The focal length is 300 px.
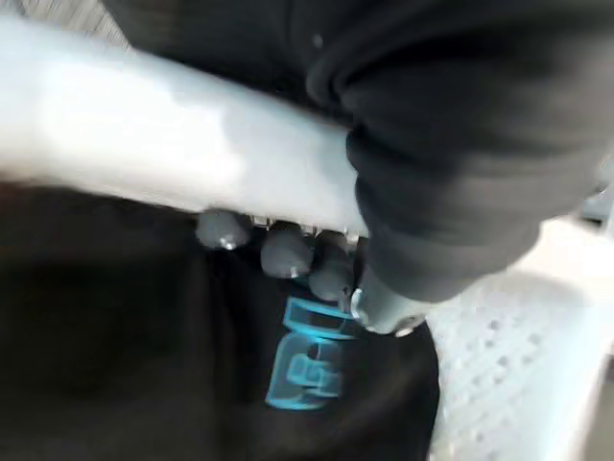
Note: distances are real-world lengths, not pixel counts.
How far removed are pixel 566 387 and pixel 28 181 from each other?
211mm

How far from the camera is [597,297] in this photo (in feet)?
0.426

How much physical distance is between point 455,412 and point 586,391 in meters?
0.063

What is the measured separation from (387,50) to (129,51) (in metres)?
0.054

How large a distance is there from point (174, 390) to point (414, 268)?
11.6cm

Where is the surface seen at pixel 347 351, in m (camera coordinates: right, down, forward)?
(0.018, 0.054, 0.156)

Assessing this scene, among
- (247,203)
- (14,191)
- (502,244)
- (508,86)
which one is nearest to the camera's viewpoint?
(508,86)

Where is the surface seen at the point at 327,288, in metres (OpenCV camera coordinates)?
(0.005, 0.016, 0.116)

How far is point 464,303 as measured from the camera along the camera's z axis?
6.83 inches

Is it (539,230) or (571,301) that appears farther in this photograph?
(571,301)

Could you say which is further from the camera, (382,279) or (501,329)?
(501,329)

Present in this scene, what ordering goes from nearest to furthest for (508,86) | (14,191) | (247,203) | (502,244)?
(508,86)
(502,244)
(247,203)
(14,191)

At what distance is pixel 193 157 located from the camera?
6.9cm

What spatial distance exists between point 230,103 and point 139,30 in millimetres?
22

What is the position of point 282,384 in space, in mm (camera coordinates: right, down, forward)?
(-15, 65, 142)

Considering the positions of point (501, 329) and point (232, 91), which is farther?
point (501, 329)

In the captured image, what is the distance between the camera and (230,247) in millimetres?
101

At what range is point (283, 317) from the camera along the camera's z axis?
5.73 inches

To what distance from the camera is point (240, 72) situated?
0.067 meters

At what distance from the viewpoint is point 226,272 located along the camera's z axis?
149 millimetres

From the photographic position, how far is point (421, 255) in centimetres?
6.4

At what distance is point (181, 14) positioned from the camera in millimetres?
56

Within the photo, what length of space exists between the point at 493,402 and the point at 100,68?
20.2 centimetres
